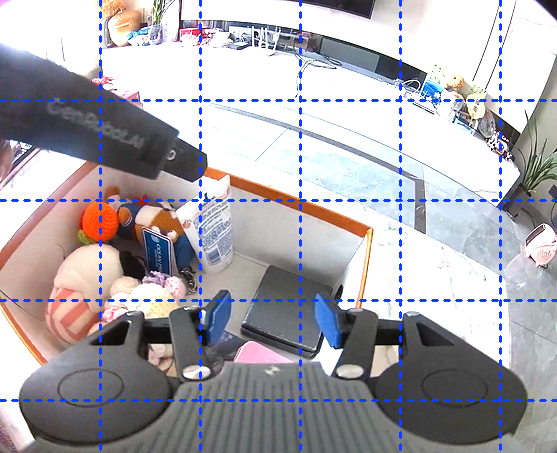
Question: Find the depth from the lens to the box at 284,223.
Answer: About 10 inches.

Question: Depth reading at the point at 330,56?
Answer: About 56 inches.

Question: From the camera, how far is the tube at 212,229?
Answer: About 10 inches.

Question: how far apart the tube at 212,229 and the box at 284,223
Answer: About 3 inches.

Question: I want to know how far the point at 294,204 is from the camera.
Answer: About 9 inches.

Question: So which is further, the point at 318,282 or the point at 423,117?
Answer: The point at 423,117.

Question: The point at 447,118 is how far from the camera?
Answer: About 47 inches.

